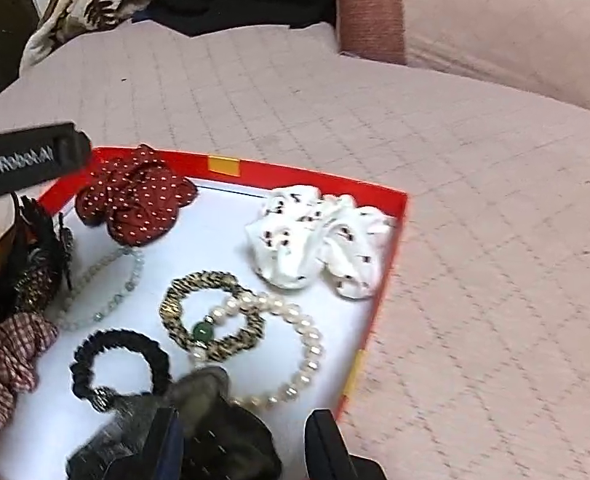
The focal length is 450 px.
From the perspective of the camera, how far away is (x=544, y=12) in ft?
1.411

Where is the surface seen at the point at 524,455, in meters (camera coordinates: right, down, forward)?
(0.118, 0.101, 0.184)

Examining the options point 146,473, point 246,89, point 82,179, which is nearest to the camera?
point 146,473

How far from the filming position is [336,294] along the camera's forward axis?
255 millimetres

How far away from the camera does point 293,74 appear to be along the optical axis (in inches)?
19.82

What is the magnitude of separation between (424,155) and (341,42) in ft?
1.000

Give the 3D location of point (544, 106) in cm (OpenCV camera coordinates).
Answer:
(28.3, -15.8, 43.6)

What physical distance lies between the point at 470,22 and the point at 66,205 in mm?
491

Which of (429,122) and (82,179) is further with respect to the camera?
(429,122)

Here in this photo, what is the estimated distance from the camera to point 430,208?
31.6cm

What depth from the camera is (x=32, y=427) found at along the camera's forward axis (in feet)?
0.648

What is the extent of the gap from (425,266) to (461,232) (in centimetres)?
4.5

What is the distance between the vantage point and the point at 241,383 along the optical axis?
21.6 centimetres

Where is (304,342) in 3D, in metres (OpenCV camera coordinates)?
(0.005, 0.053, 0.231)

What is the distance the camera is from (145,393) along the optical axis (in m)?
0.205

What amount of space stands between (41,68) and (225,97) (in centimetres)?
43.3

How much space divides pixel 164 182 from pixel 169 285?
0.081 meters

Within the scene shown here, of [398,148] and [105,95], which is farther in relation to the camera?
[105,95]

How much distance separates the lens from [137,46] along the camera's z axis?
0.610 metres

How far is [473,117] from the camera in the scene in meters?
0.412

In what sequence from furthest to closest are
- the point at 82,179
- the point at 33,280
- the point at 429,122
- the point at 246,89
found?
1. the point at 246,89
2. the point at 429,122
3. the point at 82,179
4. the point at 33,280

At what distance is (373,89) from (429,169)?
15.6cm

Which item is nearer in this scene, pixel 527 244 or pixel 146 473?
pixel 146 473
